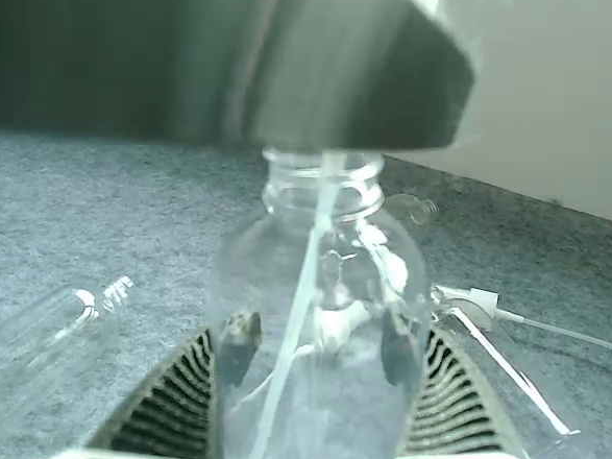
1. Note to self: check how much farther the spot at pixel column 383, row 178 is from the camera than the spot at pixel column 464, row 282. [inches] A rough figure will do. Just the number.
5
2. What's the range from the camera to the spot at pixel column 228, row 227? [inches] A rough figure will do. Just the number.
15
3. How far is the spot at pixel column 576, row 199 from where the picture was taken? [inches] A rough figure will do. Just the number.
16
4. depth of the spot at pixel column 604, row 158
[inches] A rough figure will do. Just the number.
15
5. i need the depth for the spot at pixel column 456, row 191
[inches] A rough figure will do. Just the number.
17
6. Can you estimate how far the spot at pixel column 604, row 158 is from the spot at pixel column 464, row 282? [inches] A rough figure will do. Just the number.
7
7. I'd like the distance from the camera to the spot at pixel column 544, row 332. [inches] A rough figure will do. Just the number.
12
